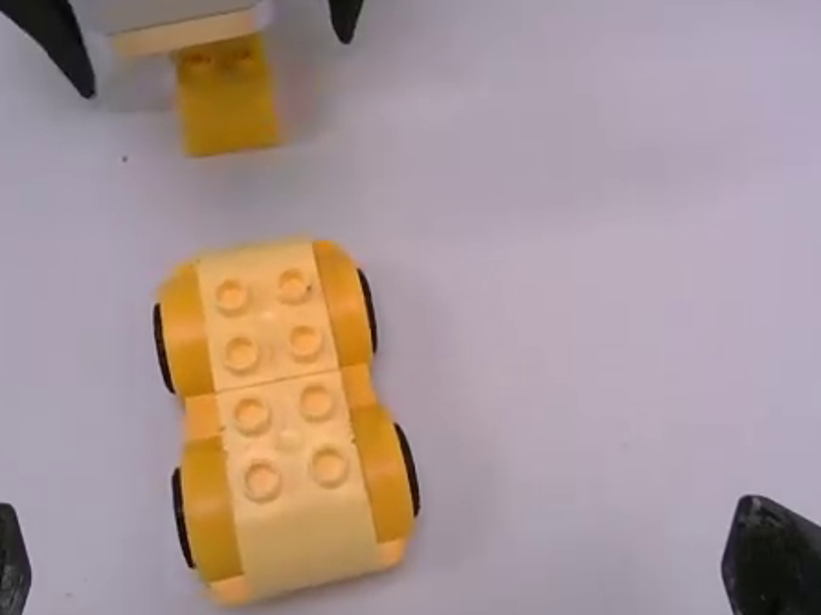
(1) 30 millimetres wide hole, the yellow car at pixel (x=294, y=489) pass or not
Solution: Nope
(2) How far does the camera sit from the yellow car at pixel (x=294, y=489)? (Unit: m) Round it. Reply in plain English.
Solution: The distance between the lens and the yellow car at pixel (x=294, y=489) is 0.17 metres.
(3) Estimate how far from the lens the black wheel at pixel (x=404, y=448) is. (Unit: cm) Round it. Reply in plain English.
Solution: From where the picture was taken, the black wheel at pixel (x=404, y=448) is about 19 centimetres away.
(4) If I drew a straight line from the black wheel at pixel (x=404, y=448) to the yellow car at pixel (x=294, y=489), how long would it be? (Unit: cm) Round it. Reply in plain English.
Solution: In the real scene, the black wheel at pixel (x=404, y=448) and the yellow car at pixel (x=294, y=489) are separated by 3 centimetres, point to point.
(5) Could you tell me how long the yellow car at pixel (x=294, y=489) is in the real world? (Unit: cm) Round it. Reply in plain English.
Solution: The actual length of the yellow car at pixel (x=294, y=489) is close to 9 centimetres.
